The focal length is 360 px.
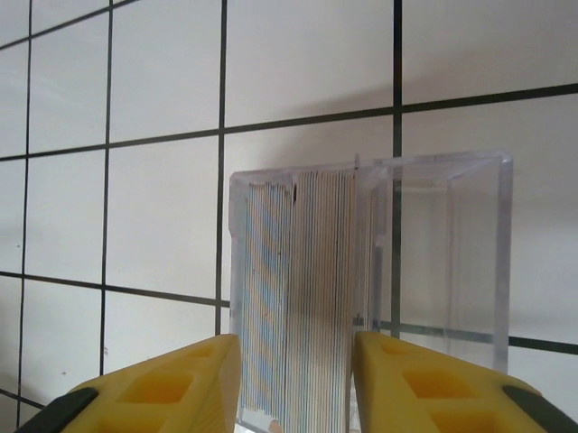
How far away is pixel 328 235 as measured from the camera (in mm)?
92

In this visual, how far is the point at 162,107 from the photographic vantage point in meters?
0.229

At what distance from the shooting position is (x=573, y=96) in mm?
136

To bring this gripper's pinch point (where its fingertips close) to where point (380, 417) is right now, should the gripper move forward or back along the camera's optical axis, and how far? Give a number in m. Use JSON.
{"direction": "back", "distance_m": 0.026}

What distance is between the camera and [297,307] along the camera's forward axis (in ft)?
0.313

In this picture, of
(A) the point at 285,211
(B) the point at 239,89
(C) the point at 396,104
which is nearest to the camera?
(A) the point at 285,211

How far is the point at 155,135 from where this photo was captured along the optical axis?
231 mm

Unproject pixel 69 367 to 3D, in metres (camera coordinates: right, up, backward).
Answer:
(-0.164, -0.110, -0.264)

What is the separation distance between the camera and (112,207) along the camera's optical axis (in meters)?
0.247

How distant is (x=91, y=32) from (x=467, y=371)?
1.029 feet

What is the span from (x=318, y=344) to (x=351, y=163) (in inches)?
3.88

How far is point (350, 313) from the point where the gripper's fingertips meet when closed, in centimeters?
1.8

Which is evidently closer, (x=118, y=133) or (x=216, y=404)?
(x=216, y=404)

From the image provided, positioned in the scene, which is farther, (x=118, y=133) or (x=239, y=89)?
(x=118, y=133)

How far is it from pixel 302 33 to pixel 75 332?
0.257 metres

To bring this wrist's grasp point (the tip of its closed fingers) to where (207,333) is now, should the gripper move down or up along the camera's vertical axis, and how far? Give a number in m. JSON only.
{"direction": "down", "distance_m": 0.032}

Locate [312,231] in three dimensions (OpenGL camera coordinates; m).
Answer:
(0.006, -0.003, -0.093)

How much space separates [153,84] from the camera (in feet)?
0.763

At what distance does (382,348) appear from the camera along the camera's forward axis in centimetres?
7.9

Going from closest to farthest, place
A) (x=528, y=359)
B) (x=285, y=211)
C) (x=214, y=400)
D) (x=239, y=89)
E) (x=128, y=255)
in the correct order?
(x=214, y=400), (x=285, y=211), (x=528, y=359), (x=239, y=89), (x=128, y=255)

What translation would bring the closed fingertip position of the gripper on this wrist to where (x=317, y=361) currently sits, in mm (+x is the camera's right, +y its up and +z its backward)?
(5, -3, 0)

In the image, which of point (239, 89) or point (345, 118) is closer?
point (345, 118)

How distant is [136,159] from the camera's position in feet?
0.781

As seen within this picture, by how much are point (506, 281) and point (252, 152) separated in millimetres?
137

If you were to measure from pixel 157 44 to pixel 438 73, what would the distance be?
17.7 centimetres

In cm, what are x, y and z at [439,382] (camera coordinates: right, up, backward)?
(3.0, -3.2, -7.1)

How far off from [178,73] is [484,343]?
22.2 cm
